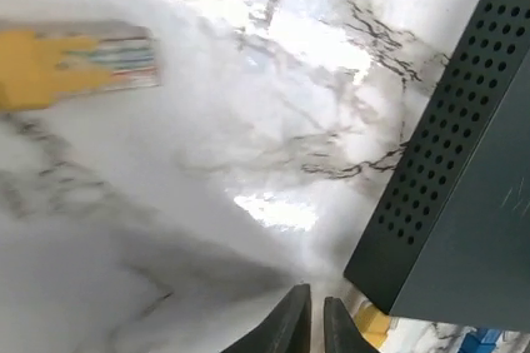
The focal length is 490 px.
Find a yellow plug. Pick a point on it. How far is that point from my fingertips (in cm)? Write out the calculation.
Where the fingertips would meet: pixel (311, 309), depth ≈ 14.9 cm
Yellow plug: pixel (1, 69), depth ≈ 8.4 cm
Forward = object depth - fingertip depth = 8.4 - 14.9 = -6.5 cm
Right of the fingertips ≈ -5.1 cm
Down from the fingertips ≈ -5.0 cm
Straight-line distance = sqrt(forward^2 + right^2 + down^2) = sqrt((-6.5)^2 + (-5.1)^2 + (-5.0)^2) = 9.7 cm
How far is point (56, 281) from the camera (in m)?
0.116
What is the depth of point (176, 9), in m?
0.103
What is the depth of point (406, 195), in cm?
15.4
